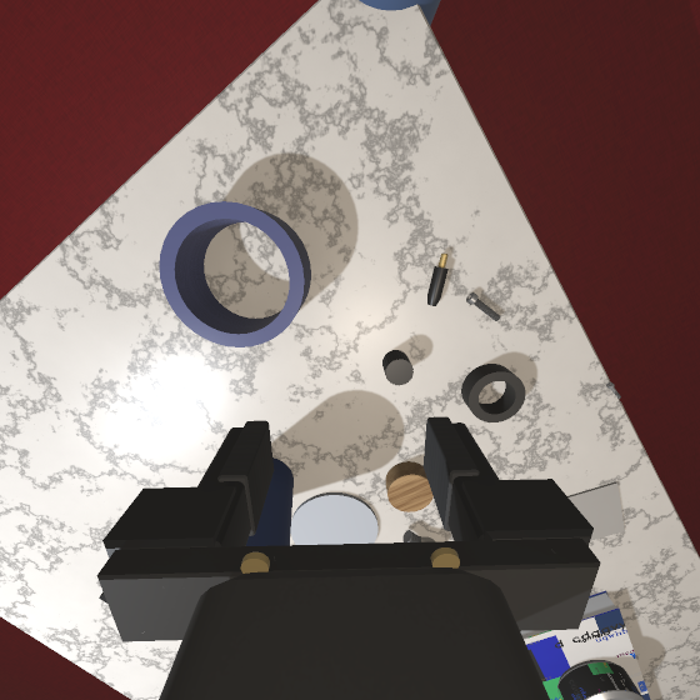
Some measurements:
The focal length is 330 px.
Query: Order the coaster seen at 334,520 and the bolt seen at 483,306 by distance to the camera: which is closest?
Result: The bolt.
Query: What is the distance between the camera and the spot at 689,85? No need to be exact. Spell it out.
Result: Seventy-eight centimetres.
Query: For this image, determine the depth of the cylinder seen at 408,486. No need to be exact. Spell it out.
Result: Thirty-one centimetres.
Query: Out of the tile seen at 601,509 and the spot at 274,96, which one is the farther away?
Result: The tile seen at 601,509.
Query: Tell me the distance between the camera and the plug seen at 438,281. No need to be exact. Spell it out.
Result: Twenty-six centimetres.
